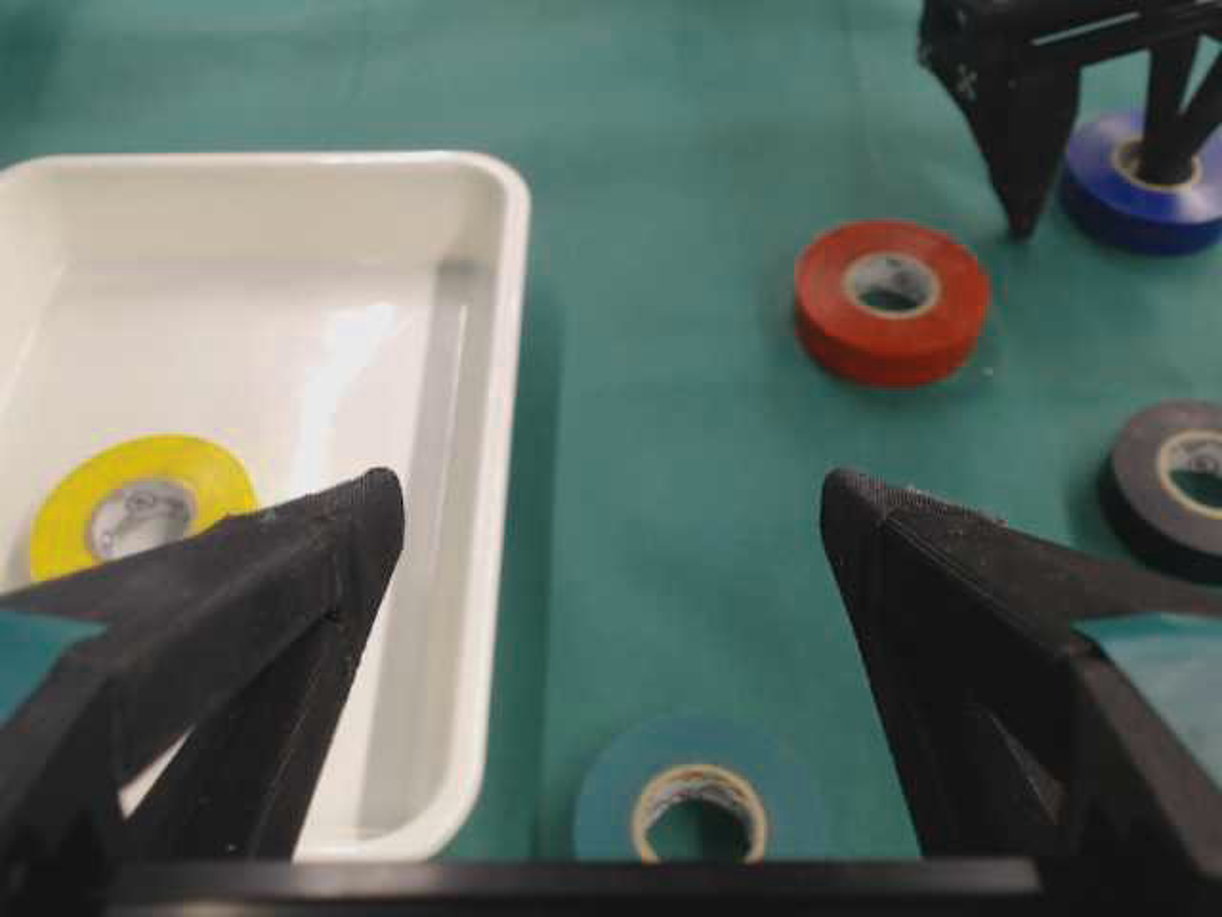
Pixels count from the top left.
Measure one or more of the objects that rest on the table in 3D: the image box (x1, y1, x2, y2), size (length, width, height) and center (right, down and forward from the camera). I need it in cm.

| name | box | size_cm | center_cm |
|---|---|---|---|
| red tape roll | [796, 222, 991, 388] | [7.4, 7.1, 2.0] | [11.0, -6.0, 48.7] |

